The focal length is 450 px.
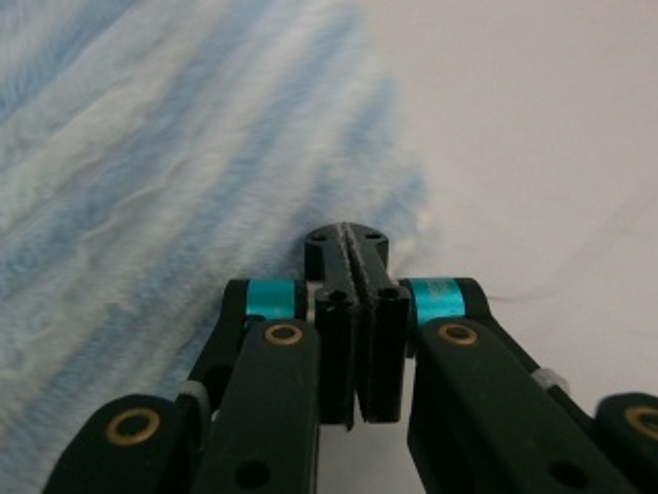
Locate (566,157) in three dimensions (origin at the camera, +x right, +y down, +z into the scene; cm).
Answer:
(7.3, -2.8, 14.4)

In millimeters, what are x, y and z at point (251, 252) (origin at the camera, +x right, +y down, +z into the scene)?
(-21, 1, 121)

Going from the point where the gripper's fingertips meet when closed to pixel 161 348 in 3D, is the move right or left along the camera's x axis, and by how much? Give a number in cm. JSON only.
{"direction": "left", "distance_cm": 4.1}

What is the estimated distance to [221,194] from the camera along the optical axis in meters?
0.128

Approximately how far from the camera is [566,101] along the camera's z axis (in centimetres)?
15.4

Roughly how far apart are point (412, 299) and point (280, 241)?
5.1 cm

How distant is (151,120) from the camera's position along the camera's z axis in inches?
5.43

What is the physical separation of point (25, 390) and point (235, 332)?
0.064m

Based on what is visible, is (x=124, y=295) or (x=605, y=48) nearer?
(x=124, y=295)

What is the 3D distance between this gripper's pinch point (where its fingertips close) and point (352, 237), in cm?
1.6

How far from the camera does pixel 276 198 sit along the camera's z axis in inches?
5.07

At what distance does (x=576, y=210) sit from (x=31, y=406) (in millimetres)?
153

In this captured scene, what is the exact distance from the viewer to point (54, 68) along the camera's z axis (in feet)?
0.475

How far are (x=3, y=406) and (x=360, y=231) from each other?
0.093 metres

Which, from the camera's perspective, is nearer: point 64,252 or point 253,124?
point 64,252

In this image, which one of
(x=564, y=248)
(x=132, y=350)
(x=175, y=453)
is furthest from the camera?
(x=564, y=248)

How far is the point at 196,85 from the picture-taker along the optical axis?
146mm

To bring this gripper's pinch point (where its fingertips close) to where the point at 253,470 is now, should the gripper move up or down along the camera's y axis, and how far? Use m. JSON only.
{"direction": "down", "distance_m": 0.017}

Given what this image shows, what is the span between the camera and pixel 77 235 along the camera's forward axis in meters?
0.118

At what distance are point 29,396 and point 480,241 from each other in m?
0.121

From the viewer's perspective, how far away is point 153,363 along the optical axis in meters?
0.105

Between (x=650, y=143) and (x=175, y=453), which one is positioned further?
(x=650, y=143)

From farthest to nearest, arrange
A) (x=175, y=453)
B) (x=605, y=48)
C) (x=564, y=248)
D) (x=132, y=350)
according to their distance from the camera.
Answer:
(x=605, y=48) → (x=564, y=248) → (x=132, y=350) → (x=175, y=453)

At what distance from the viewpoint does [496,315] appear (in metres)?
0.119

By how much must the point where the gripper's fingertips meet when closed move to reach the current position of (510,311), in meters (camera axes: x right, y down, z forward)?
(0.047, 0.010, 0.007)

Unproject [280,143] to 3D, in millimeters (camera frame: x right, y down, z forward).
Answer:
(-15, -32, 138)

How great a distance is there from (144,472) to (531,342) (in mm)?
99
